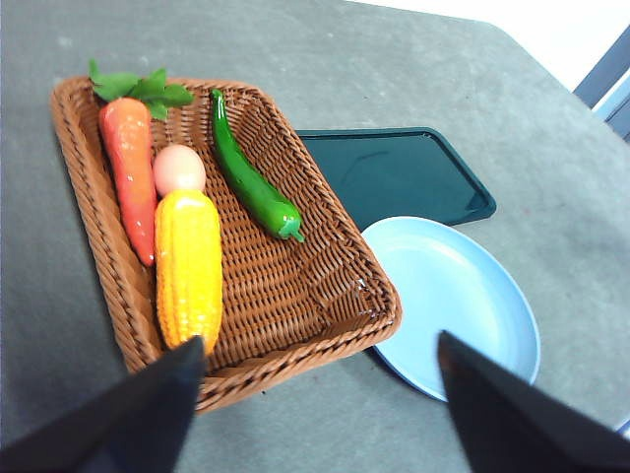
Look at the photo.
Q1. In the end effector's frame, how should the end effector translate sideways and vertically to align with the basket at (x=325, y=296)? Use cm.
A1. right 0.2 cm, down 10.9 cm

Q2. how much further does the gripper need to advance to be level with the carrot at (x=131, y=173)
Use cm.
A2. about 23.8 cm

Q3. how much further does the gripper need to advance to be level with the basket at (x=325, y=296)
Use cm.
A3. about 23.3 cm

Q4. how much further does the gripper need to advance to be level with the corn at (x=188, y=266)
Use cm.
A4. about 17.4 cm

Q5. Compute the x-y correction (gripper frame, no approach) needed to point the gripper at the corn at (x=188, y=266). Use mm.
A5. left 92 mm, down 55 mm

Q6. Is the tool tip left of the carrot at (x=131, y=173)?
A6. no

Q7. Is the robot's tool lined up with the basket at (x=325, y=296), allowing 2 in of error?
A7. no

